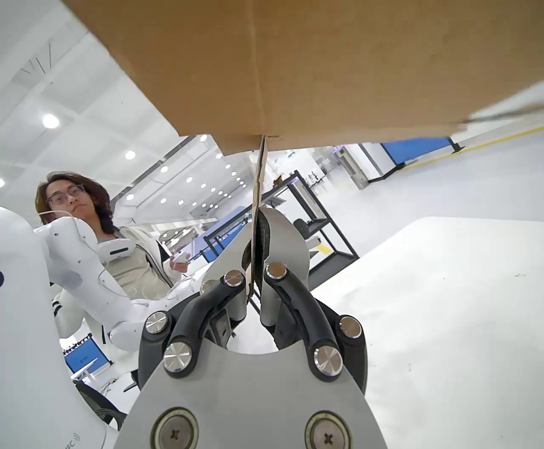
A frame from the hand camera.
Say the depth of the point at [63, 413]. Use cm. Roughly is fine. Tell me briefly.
In this image, the depth of the point at [63, 413] is roughly 24 centimeters.
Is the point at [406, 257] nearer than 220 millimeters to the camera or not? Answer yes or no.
no
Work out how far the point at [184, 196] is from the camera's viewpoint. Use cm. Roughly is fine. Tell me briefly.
The point at [184, 196] is at a depth of 495 centimeters.
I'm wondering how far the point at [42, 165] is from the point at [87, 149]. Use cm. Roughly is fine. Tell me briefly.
The distance of the point at [87, 149] from the point at [42, 165] is about 58 centimeters.
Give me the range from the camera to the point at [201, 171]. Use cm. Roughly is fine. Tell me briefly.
The camera is separated from the point at [201, 171] by 481 centimeters.
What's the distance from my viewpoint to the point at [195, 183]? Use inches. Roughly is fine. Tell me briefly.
The depth of the point at [195, 183] is 192 inches.
